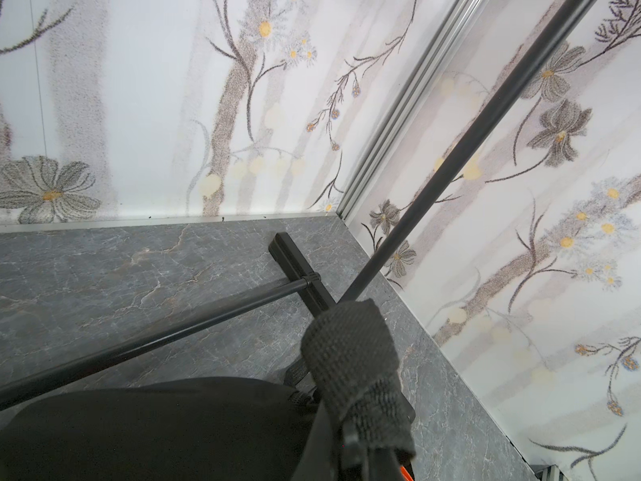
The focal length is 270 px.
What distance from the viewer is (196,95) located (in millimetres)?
411

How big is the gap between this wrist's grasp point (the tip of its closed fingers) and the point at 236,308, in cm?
34.6

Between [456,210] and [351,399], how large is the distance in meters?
0.601

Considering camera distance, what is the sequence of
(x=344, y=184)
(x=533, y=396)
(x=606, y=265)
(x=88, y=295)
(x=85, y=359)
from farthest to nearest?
(x=344, y=184) > (x=533, y=396) > (x=606, y=265) > (x=88, y=295) > (x=85, y=359)

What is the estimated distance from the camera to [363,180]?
735mm

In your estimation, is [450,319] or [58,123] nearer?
[58,123]

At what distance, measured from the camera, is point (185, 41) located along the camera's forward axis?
0.367 metres

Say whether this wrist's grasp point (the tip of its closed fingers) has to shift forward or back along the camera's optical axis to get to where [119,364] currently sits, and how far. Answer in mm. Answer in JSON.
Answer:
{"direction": "forward", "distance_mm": 225}

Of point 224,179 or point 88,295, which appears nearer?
point 88,295

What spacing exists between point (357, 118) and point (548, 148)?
0.380 meters

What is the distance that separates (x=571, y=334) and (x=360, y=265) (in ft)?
1.418

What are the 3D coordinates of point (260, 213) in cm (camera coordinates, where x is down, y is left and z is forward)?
(-5.7, 13.1, 62.7)

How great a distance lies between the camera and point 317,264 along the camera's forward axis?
0.579 meters

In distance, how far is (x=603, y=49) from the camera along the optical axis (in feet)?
1.263

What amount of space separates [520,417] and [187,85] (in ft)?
2.752

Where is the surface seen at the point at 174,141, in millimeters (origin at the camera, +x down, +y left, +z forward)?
(-142, 218, 436)

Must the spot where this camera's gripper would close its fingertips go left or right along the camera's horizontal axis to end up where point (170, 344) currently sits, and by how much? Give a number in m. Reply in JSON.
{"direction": "left", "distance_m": 0.193}

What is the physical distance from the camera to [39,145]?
0.365 metres

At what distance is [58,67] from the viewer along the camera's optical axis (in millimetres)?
330

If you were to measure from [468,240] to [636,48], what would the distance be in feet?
1.255

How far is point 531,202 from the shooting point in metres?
0.477

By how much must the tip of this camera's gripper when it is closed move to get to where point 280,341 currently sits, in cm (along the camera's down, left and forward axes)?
(9.5, 6.9, 32.6)

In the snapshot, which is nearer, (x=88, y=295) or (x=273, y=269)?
(x=88, y=295)

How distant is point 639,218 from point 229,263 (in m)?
0.675

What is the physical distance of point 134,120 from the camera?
39.6 centimetres

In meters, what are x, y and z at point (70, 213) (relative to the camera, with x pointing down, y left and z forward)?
(-0.037, 0.354, 0.428)

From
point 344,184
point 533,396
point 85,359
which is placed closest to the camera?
point 85,359
